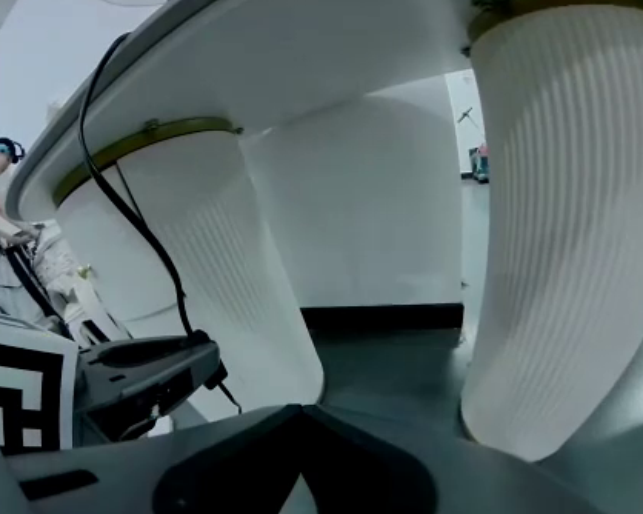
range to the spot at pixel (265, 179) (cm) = 72
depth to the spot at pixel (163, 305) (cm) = 32
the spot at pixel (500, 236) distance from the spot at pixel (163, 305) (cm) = 51
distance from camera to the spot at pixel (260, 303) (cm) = 44
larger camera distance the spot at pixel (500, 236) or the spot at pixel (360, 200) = spot at pixel (360, 200)
